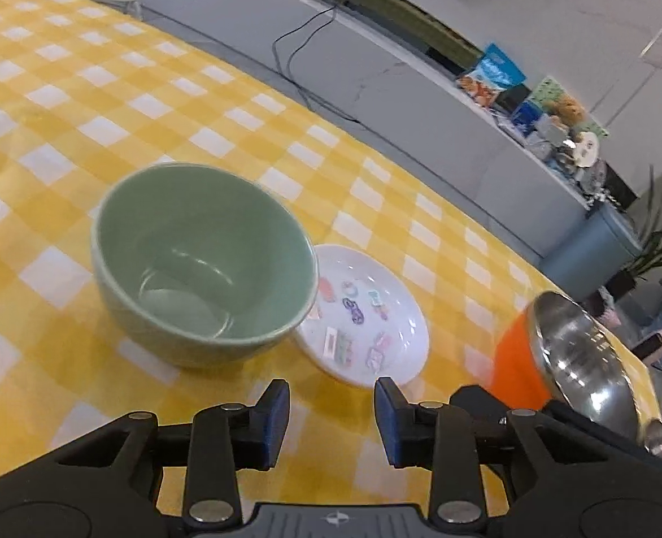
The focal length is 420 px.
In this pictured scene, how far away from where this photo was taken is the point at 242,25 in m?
1.360

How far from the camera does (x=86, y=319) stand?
0.162 m

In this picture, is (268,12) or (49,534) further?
(268,12)

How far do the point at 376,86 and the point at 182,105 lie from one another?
4.070ft

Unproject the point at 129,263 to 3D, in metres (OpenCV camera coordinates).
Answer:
(-0.091, -0.003, 0.176)

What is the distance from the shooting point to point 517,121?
151.4 cm

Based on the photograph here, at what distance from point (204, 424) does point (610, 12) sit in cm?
183.8

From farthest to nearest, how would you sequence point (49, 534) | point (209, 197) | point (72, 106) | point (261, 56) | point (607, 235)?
1. point (261, 56)
2. point (607, 235)
3. point (72, 106)
4. point (209, 197)
5. point (49, 534)

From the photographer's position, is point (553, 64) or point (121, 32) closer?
point (121, 32)

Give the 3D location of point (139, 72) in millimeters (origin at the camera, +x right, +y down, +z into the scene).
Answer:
(-162, -168, 307)

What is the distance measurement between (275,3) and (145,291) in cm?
146.5

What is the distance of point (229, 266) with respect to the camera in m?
0.205

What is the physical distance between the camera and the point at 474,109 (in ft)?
4.523

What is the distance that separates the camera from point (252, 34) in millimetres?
1376

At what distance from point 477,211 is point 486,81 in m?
0.516

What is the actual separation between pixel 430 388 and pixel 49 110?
1.014 feet

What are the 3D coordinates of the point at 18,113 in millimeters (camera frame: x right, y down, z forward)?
(-206, -105, 210)

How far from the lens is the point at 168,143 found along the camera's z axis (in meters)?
0.267

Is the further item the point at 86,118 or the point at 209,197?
the point at 86,118

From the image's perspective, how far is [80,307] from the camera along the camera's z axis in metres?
0.164

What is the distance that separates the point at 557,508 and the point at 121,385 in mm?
158

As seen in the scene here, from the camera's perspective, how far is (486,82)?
56.85 inches

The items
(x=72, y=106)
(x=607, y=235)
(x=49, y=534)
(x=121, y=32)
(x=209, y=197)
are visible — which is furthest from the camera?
(x=607, y=235)
